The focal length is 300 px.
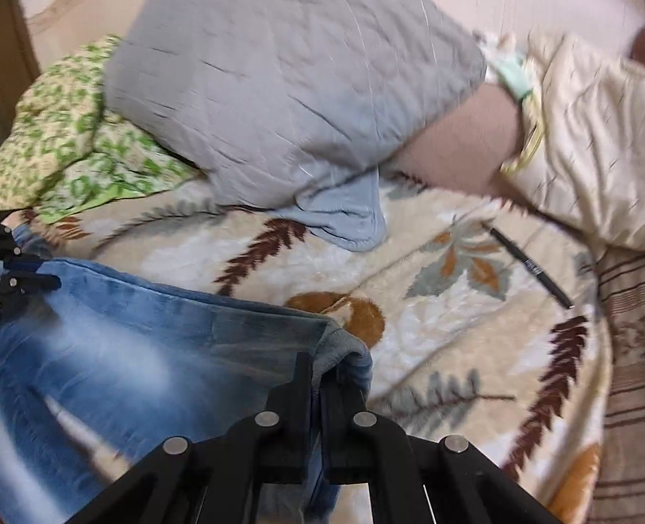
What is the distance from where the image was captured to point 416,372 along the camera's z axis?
9.09 inches

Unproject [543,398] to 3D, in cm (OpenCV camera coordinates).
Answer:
(21.3, 12.4, 19.8)

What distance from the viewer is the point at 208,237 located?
32.8 centimetres

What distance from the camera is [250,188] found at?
0.997 feet

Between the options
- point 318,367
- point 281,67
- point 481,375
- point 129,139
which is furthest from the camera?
point 129,139

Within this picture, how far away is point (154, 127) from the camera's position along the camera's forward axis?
1.072ft

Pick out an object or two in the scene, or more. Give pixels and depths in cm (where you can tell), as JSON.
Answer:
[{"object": "black pen", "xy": [531, 269], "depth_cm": 29.2}, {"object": "blanket", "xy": [450, 328], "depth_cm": 25.5}, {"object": "green patterned cloth", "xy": [76, 150], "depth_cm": 35.7}, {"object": "jeans", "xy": [124, 347]}, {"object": "cream cushion", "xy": [603, 146]}, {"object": "grey quilted pillow", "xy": [285, 69], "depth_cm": 26.2}]

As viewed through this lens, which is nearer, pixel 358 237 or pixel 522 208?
pixel 358 237

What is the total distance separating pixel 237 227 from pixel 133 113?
26.2cm

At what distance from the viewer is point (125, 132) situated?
0.38 m

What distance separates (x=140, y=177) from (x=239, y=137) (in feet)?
0.76

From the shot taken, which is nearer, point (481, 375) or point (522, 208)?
point (481, 375)

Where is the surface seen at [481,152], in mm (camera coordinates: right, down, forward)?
(218, -153, 344)

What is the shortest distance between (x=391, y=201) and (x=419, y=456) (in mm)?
332

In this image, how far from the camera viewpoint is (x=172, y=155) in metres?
0.39

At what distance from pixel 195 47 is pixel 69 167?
318 millimetres

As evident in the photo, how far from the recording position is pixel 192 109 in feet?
0.94

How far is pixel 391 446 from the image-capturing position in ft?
0.20
